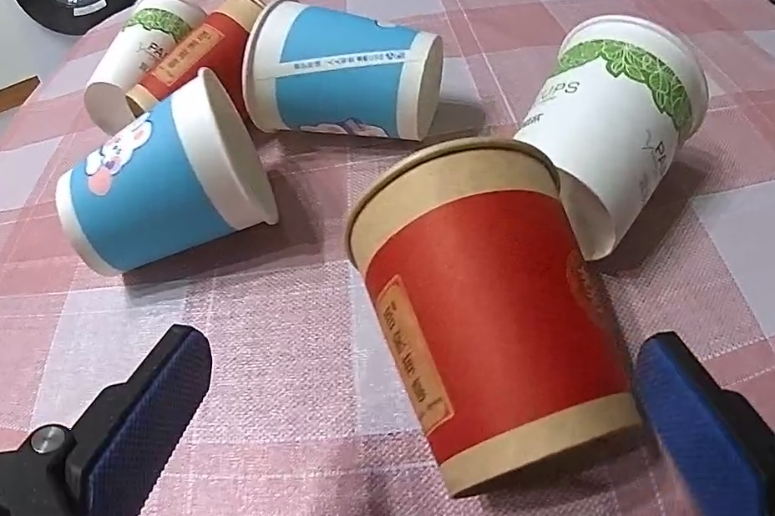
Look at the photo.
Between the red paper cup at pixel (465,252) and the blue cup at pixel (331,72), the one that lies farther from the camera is the blue cup.
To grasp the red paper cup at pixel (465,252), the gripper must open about six centimetres.
